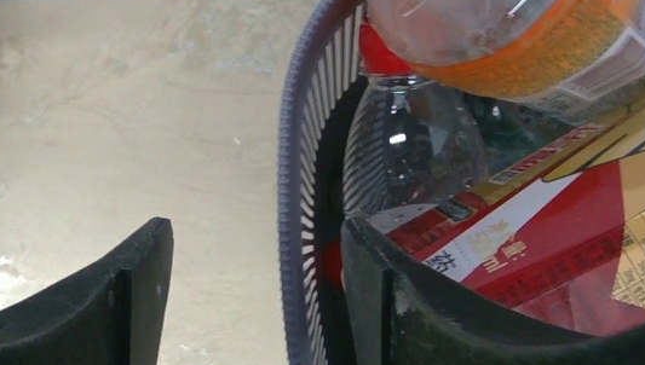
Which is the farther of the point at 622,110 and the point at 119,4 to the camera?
the point at 119,4

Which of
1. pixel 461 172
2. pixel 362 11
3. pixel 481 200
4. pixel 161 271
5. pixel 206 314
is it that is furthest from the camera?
pixel 206 314

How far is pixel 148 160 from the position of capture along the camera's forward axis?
1.505ft

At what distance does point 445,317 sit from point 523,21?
0.257 ft

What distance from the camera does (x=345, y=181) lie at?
20.3 centimetres

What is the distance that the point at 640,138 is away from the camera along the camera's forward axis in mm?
149

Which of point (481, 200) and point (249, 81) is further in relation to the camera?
point (249, 81)

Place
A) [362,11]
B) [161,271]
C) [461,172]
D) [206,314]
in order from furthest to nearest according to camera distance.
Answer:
[206,314]
[461,172]
[362,11]
[161,271]

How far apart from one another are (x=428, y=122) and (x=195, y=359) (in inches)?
12.98

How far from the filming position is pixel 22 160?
0.46 m

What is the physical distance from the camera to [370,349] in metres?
0.11

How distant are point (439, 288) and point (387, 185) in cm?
11.2

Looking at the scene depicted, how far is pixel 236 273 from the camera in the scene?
0.45m

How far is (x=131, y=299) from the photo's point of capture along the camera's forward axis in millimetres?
97

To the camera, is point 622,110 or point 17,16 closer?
point 622,110

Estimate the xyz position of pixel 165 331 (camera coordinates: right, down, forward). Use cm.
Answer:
(-13.7, 13.0, 44.3)

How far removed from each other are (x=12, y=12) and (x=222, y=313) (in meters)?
0.35

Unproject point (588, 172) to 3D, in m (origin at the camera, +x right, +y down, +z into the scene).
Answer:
(0.070, -0.003, 0.147)

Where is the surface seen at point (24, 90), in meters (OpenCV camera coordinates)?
(-0.282, -0.088, 0.462)

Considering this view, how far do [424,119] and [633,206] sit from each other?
83 mm

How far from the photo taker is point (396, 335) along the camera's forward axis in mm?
91

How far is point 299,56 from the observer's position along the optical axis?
16.2 centimetres

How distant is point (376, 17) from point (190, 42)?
1.180ft
